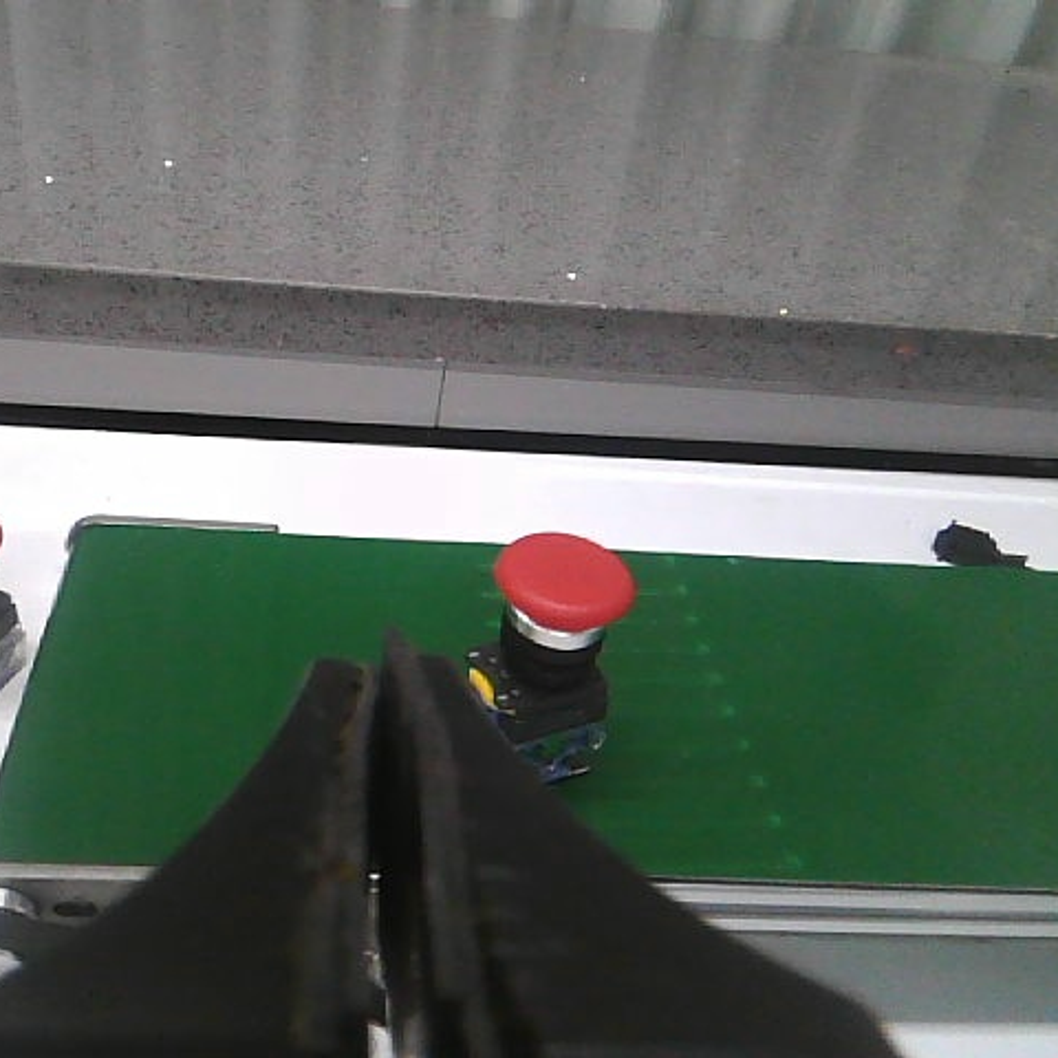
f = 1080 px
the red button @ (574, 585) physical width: 3.8 cm.
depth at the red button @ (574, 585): 30.4 cm.
